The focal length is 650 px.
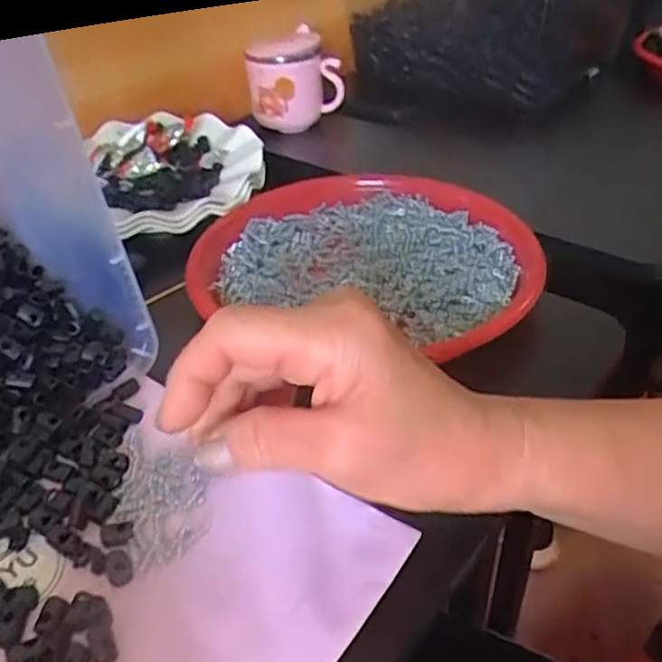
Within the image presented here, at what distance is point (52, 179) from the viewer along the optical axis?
1.181 feet

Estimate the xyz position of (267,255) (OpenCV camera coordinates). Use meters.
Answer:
(-0.048, -0.057, 0.490)

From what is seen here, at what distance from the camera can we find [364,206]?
532mm

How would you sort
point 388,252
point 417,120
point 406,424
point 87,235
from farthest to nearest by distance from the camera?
point 417,120
point 388,252
point 87,235
point 406,424

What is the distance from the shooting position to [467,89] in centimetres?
76.0

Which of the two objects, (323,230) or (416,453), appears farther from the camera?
(323,230)

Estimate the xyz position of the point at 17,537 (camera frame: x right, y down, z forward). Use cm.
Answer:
(-14.8, 9.8, 30.9)

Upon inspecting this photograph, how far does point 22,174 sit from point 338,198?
0.249 m

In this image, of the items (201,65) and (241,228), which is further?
(201,65)

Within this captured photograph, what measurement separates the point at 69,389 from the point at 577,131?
0.663 meters

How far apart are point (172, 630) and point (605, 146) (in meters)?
0.757

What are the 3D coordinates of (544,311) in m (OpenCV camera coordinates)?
(0.151, -0.014, 0.460)

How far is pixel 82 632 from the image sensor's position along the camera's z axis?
268mm

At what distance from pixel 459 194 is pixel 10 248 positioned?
0.326m

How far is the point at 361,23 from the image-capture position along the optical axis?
0.763m

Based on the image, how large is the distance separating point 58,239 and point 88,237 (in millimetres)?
28

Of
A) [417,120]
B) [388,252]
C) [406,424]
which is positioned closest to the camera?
[406,424]

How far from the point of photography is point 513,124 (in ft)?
2.609

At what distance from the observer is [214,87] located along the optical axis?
2.266 feet

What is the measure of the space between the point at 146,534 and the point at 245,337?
0.137 metres

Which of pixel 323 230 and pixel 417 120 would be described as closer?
pixel 323 230

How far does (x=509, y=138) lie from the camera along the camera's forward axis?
2.729 feet

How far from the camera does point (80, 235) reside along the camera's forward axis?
1.233ft
